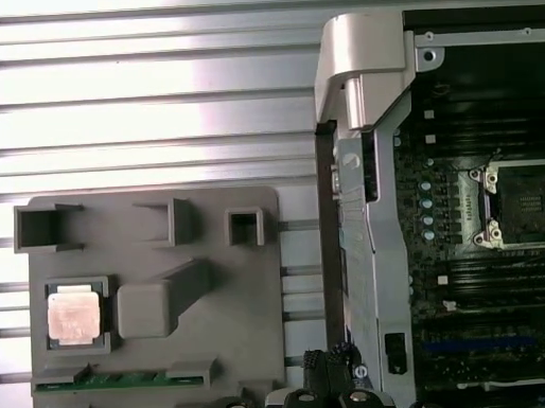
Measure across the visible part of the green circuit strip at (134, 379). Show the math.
Actual size ≈ 13.4 cm
Endpoints: (38, 384), (201, 377)
Size in the image = √((201 − 38)² + (384 − 377)²) = 163 px
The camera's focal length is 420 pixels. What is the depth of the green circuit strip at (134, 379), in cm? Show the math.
Distance from the camera = focal length × actual size ÷ size in the image = 420 × 13.4 ÷ 163 = 34.5 cm
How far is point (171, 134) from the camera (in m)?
0.37
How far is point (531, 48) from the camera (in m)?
0.22
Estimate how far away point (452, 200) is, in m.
0.35
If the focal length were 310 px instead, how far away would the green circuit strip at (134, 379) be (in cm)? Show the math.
Distance from the camera = focal length × actual size ÷ size in the image = 310 × 13.4 ÷ 163 = 25.5 cm
